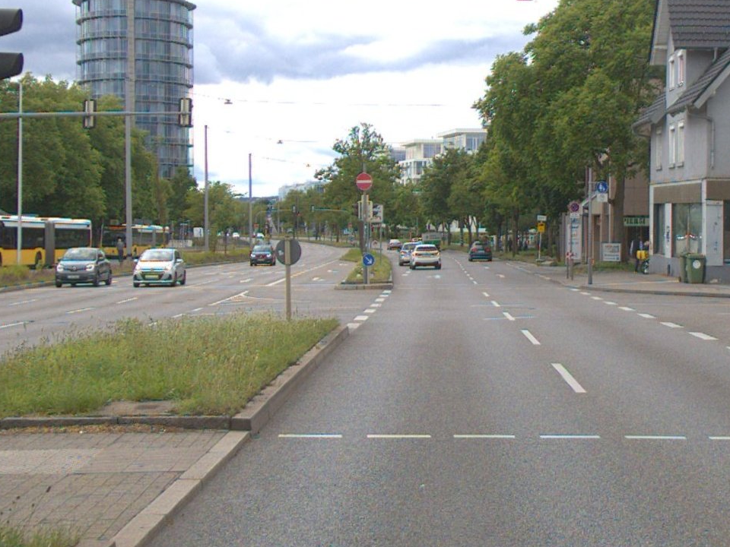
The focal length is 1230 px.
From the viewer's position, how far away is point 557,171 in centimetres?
6051

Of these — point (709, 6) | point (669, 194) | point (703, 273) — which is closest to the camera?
point (703, 273)

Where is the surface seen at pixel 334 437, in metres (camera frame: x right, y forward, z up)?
(-0.23, 9.88, -1.25)

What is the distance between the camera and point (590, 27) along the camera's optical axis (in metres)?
60.8

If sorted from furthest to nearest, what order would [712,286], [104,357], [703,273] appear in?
[703,273] > [712,286] > [104,357]

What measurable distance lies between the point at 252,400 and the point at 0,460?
2.51 metres

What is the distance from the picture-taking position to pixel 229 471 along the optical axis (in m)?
8.50

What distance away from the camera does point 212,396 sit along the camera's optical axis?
10194 mm

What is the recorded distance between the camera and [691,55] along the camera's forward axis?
46042 mm

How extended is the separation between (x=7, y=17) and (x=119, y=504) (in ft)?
9.63

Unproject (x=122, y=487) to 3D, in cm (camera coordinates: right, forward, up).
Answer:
(-148, 775, -125)

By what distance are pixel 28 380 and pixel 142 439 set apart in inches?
90.3

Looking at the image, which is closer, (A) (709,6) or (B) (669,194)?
(A) (709,6)

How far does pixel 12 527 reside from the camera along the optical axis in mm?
6462

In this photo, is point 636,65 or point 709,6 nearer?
point 709,6

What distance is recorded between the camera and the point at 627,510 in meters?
7.16

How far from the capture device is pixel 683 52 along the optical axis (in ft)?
153

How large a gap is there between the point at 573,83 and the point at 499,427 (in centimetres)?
5127

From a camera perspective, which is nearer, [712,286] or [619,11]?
[712,286]

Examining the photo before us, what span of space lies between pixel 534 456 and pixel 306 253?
11254mm

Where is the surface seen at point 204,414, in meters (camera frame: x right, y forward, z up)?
(-1.26, 9.95, -1.07)

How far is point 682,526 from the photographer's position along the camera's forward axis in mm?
6722

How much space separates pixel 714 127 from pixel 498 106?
820 inches
